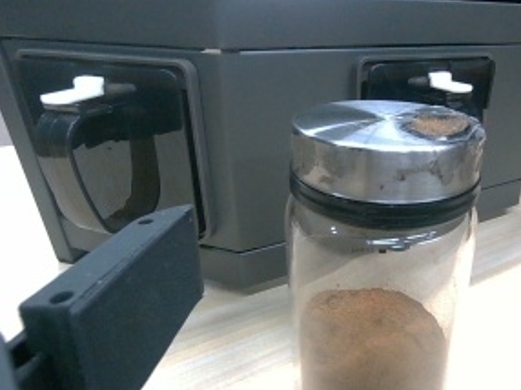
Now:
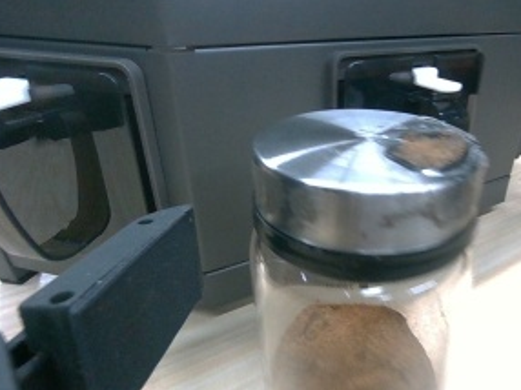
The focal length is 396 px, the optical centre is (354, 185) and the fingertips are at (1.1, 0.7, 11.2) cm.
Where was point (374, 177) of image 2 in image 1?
[391, 141]
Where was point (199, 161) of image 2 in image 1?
[240, 149]
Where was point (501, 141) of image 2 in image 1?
[512, 145]
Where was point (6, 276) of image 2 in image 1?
[63, 256]
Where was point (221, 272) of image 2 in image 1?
[254, 252]
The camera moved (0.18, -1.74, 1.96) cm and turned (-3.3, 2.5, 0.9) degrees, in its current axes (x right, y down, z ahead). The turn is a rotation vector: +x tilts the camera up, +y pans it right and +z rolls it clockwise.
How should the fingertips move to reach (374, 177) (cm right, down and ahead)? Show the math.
Same point in image 1: (391, 141)
Lens distortion: small
With the camera's turn undone = (391, 141) rotated by (3.3, -2.5, -0.9) degrees = (373, 117)
Disparity in y = 117 − 177 = -60 px
Pixels from centre = 117 − 185 = -68 px
Depth = (focal length × move down − pixels from centre × move ahead) / disparity = (396 × (-1.74) − (-68) × 1.96) / (-60) = (-689.04 − (-133.28)) / (-60) = -555.76 / (-60) = 9.3 cm
Right of the camera = (x − centre x) × depth / focal length = (374 − 354) × 9.3 / 396 = 0.5 cm
Down from the camera = (y − centre y) × depth / focal length = (177 − 185) × 9.3 / 396 = -0.2 cm
Offset = (right, down, depth) − fingertips = (0.5, -0.2, 9.3) − (1.1, 0.7, 11.2) = (-0.6, -0.9, -1.9) cm
Between the fingers? maybe
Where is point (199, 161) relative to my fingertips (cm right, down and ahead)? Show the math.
Same point in image 1: (240, 149)
Lens distortion: small
With the camera's turn undone = (240, 149) rotated by (3.3, -2.5, -0.9) degrees = (219, 127)
Disparity in y = 127 − 161 = -34 px
Pixels from centre = 127 − 185 = -58 px
Depth = (focal length × move down − pixels from centre × move ahead) / disparity = (396 × (-1.74) − (-58) × 1.96) / (-34) = (-689.04 − (-113.68)) / (-34) = -575.36 / (-34) = 16.9 cm
Right of the camera = (x − centre x) × depth / focal length = (199 − 354) × 16.9 / 396 = -6.6 cm
Down from the camera = (y − centre y) × depth / focal length = (161 − 185) × 16.9 / 396 = -1.0 cm
Offset = (right, down, depth) − fingertips = (-6.6, -1.0, 16.9) − (1.1, 0.7, 11.2) = (-7.7, -1.7, 5.7) cm
Between the fingers? no
